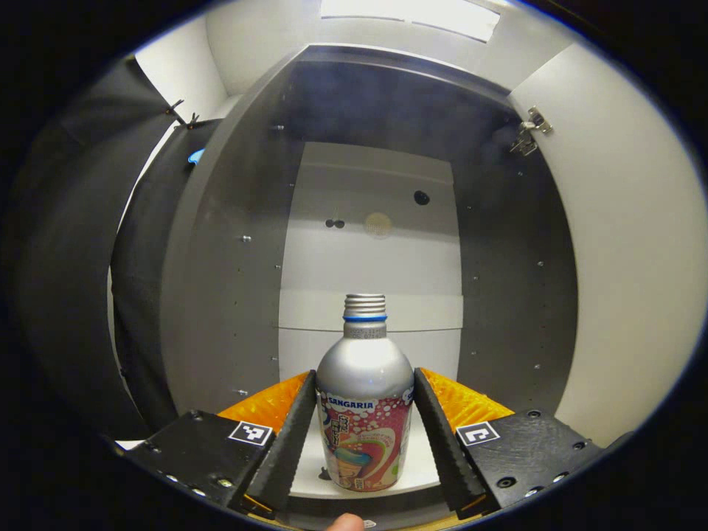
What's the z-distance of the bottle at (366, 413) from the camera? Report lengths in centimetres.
10.3 centimetres.
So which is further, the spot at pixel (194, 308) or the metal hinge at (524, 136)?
The metal hinge at (524, 136).
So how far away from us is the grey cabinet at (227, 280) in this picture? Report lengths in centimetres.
16.4 centimetres.
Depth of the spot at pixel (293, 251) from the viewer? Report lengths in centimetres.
37.6 centimetres.
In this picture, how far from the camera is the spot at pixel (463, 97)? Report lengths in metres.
0.241 metres.
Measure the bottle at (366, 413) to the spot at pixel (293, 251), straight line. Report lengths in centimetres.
31.4 centimetres.
